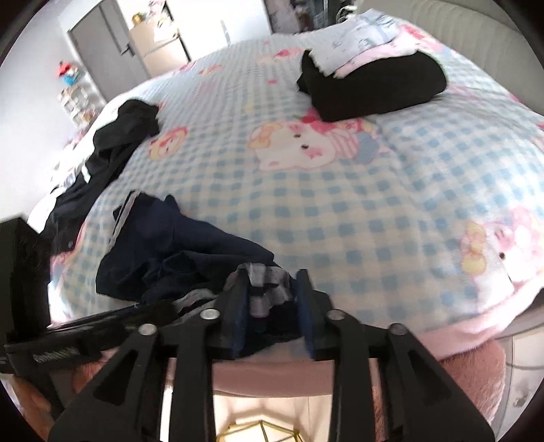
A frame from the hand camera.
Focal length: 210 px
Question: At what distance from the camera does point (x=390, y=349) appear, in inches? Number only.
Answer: 2.2

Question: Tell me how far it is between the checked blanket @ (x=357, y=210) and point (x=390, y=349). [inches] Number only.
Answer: 7.0

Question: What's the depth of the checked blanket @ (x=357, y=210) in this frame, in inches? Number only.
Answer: 8.6

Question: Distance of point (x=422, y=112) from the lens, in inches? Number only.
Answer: 9.9

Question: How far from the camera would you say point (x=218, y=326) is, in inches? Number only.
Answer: 2.9

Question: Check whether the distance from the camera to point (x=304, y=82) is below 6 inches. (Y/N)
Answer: N

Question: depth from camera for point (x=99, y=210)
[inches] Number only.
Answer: 13.5

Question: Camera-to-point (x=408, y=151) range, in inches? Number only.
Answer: 9.3

